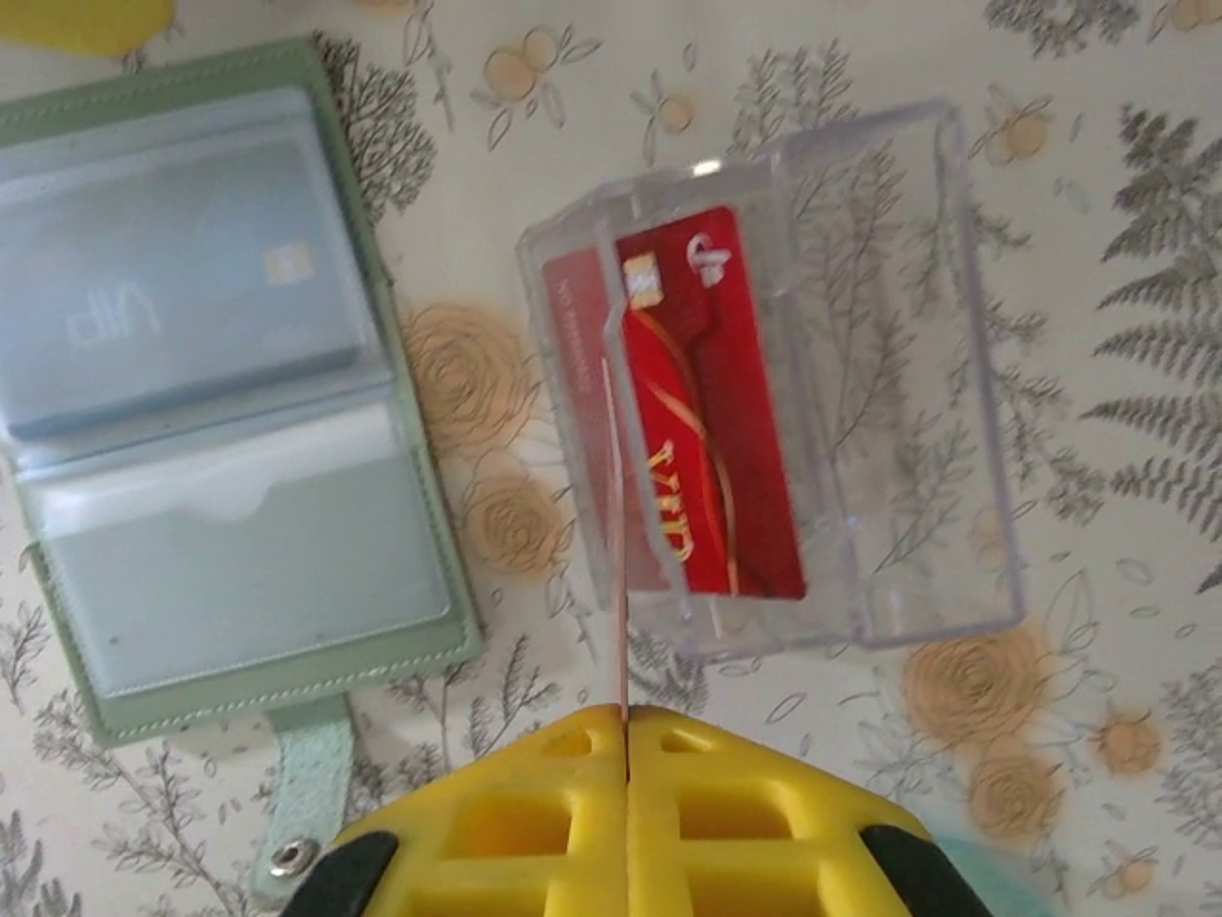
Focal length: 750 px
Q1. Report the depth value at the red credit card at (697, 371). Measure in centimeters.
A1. Around 16.3 centimeters

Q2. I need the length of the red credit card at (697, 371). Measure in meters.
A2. Around 0.083 meters

